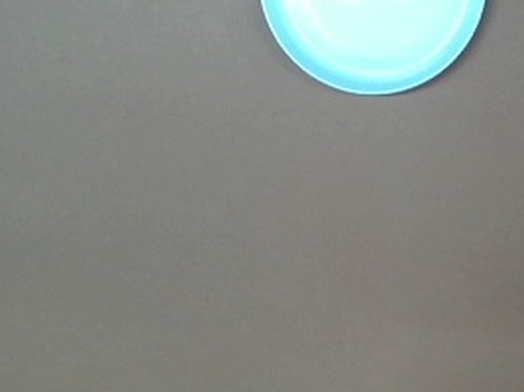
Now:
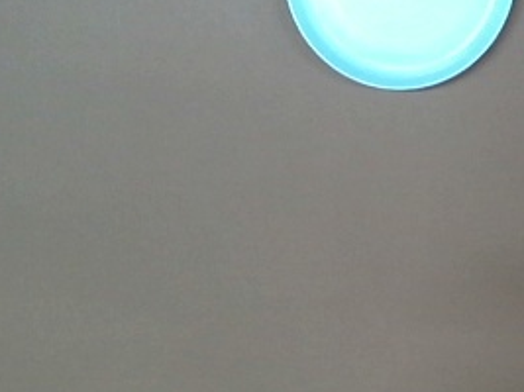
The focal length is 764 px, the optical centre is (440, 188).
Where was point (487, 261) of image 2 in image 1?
[472, 262]
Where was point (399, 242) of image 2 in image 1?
[383, 246]
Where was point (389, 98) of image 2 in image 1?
[368, 103]
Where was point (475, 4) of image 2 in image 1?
[449, 8]
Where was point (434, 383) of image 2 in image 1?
[424, 386]
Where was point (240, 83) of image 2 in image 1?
[221, 94]
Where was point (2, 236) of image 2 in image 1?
out of view
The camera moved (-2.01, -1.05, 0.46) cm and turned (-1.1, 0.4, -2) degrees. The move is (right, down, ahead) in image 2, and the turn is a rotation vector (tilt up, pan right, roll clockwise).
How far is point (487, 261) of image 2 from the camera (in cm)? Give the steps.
Match in image 1: (472, 262)
Lens distortion: small
Without the rotation = (472, 262) rotated by (1.1, -0.4, 2) degrees = (464, 248)
Disparity in x = 464 - 487 = -23 px
Pixels from centre = 464 - 440 = 24 px
Depth = (focal length * move right - pixels from centre * move ahead) / disparity = (764 * (-2.01) - 24 * 0.46) / (-23) = (-1535.64 - 11.04) / (-23) = -1546.68 / (-23) = 67.2 cm
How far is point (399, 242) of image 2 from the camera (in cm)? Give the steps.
Match in image 1: (383, 246)
Lens distortion: small
Without the rotation = (383, 246) rotated by (1.1, -0.4, 2) degrees = (376, 229)
Disparity in x = 376 - 399 = -23 px
Pixels from centre = 376 - 440 = -64 px
Depth = (focal length * move right - pixels from centre * move ahead) / disparity = (764 * (-2.01) - (-64) * 0.46) / (-23) = (-1535.64 - (-29.44)) / (-23) = -1506.2 / (-23) = 65.5 cm
